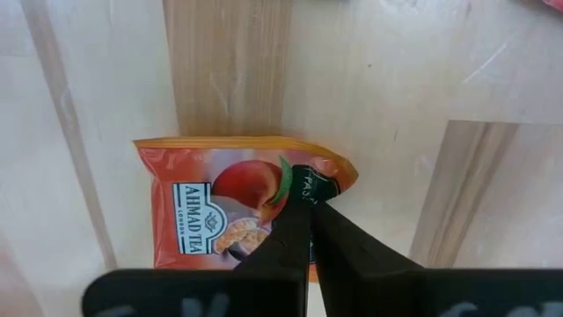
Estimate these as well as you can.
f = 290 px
Operator: Estimate the distance between the camera and the spot at pixel column 479, row 279.
A) 0.036 m B) 0.073 m
Robot: A)
Operator: Estimate the distance between the camera and the spot at pixel column 173, row 107.
A) 0.099 m B) 0.051 m C) 0.026 m
Robot: A)
Operator: Estimate the distance between the camera and the spot at pixel column 537, row 67.
A) 0.030 m B) 0.043 m C) 0.085 m D) 0.060 m
Robot: C)
Operator: Estimate the distance between the camera and the spot at pixel column 514, row 76.
A) 0.087 m B) 0.159 m
Robot: A)
Operator: Estimate the distance between the camera and the spot at pixel column 338, row 173.
A) 0.162 m B) 0.099 m
Robot: B)
